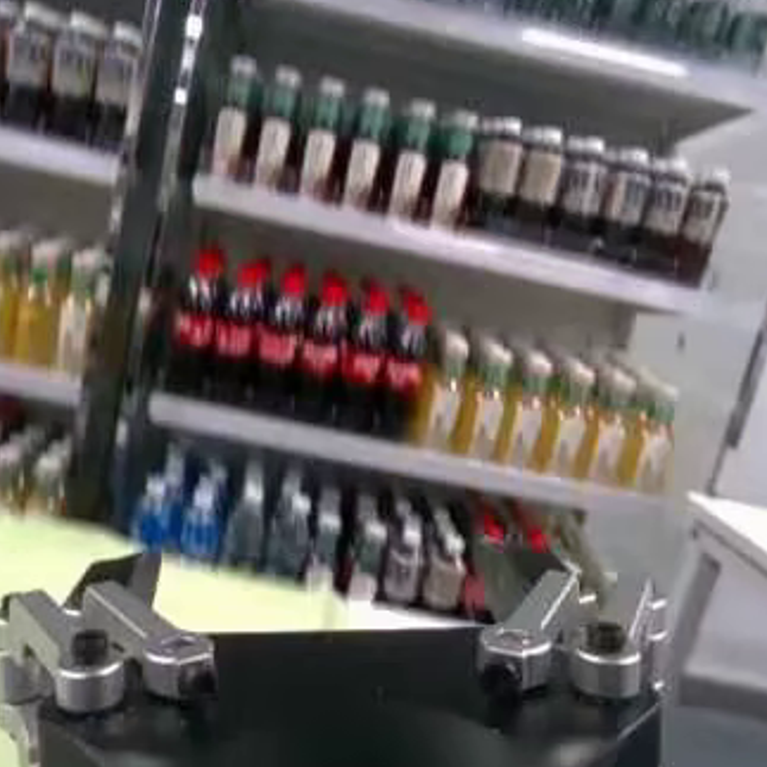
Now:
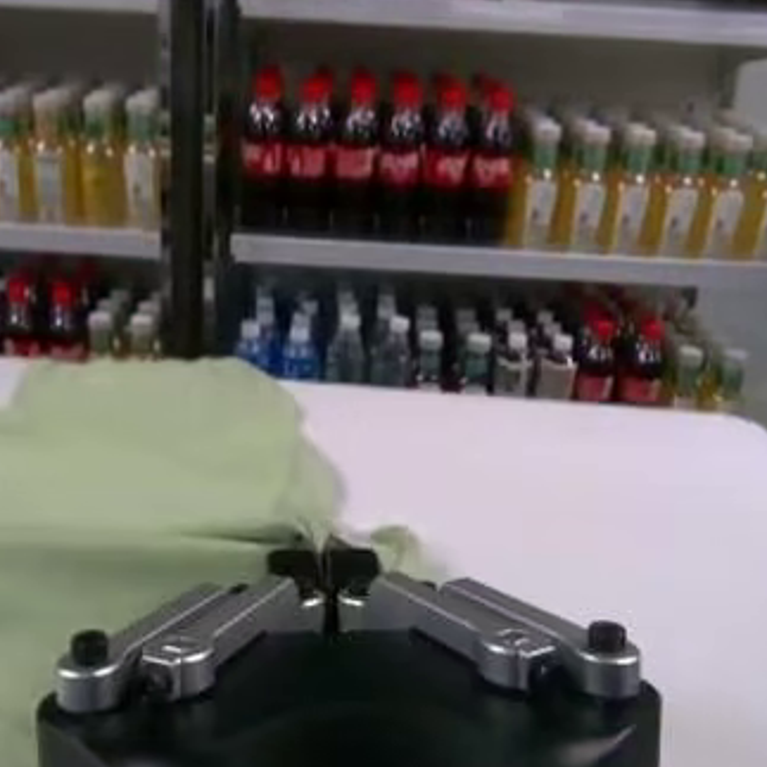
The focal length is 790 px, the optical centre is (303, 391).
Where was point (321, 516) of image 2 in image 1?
hidden
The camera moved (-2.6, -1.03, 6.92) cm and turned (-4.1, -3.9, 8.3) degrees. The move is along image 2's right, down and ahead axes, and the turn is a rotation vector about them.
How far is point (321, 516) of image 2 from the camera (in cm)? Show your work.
In image 1: hidden, so can't triangulate
Depth by eye: about 40.6 cm
